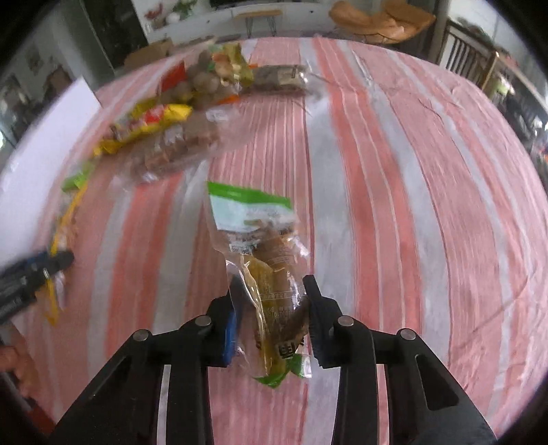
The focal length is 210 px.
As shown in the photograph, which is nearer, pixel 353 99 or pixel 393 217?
pixel 393 217

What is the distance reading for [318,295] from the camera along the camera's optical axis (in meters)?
0.095

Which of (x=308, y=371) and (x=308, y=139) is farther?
(x=308, y=139)

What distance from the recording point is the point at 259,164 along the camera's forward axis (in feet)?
0.537

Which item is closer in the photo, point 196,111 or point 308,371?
point 308,371

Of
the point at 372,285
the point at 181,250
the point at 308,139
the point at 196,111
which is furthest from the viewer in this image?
the point at 196,111

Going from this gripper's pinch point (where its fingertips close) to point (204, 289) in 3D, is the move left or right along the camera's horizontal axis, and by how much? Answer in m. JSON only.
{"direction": "left", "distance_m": 0.044}

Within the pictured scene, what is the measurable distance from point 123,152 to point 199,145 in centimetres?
11.7

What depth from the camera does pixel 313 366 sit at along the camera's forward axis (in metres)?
0.103

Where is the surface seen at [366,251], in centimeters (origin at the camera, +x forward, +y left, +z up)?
(12.8, -6.2, -1.6)

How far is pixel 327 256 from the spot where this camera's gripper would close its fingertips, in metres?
0.039

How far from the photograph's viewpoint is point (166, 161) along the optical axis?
6.73 inches

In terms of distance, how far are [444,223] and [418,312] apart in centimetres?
7.6

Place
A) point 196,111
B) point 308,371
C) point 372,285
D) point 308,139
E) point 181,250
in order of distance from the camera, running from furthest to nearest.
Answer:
point 196,111
point 308,139
point 181,250
point 372,285
point 308,371

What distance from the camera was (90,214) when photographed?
16.4 centimetres

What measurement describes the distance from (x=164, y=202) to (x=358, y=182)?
15.6 centimetres

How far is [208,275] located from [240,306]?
4.8 centimetres

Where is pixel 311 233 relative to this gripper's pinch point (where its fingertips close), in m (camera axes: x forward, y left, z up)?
(0.008, -0.025, 0.032)

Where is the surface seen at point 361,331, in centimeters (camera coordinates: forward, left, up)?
(6.9, -3.5, -4.0)

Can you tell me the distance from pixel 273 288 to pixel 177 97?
208 mm

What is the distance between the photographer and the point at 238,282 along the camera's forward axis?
9.4 centimetres

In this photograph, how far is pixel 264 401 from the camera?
9.6 cm

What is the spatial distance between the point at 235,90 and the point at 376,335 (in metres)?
0.240

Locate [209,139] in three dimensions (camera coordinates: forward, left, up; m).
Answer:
(0.171, 0.055, 0.078)

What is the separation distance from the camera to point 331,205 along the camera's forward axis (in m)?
0.144

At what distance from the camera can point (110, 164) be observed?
0.629 ft

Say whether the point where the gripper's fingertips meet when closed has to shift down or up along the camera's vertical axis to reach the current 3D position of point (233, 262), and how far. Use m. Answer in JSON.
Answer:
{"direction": "up", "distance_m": 0.020}
